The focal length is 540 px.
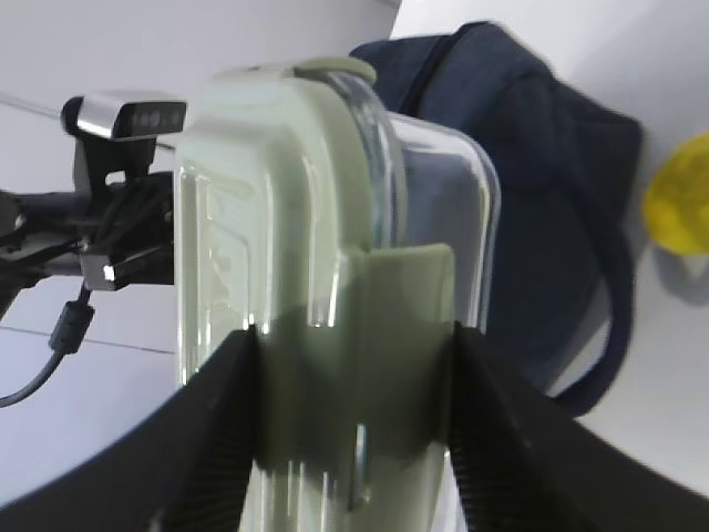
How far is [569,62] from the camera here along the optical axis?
0.45m

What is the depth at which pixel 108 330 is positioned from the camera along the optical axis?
976 mm

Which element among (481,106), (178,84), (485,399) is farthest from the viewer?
(178,84)

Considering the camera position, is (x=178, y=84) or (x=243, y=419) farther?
(x=178, y=84)

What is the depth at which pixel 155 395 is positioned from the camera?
102.6 centimetres

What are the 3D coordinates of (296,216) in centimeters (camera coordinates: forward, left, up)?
(10.0, 1.1, 0.5)

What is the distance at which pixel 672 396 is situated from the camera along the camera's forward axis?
305 millimetres

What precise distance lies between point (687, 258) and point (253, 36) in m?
0.82

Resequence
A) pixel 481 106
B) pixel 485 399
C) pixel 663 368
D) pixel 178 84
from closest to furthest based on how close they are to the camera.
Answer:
pixel 485 399 → pixel 481 106 → pixel 663 368 → pixel 178 84

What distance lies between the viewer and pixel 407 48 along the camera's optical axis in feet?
0.95

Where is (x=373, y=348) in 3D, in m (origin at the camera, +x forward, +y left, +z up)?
(0.097, -0.003, -0.018)

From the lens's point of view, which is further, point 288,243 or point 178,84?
point 178,84

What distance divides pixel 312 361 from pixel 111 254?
22.4 cm

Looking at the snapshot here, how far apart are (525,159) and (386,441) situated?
16.1 centimetres

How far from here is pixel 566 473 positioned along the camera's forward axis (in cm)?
6.6

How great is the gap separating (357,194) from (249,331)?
37 millimetres

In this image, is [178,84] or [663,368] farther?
[178,84]

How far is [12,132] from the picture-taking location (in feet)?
2.87

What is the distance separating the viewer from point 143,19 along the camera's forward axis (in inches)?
35.27

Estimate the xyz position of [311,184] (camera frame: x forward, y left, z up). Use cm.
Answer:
(9.8, 0.8, 1.1)

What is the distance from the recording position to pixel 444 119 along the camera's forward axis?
0.802 feet

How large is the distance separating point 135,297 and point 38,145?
296 mm

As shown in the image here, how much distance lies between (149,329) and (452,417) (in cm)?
98.1
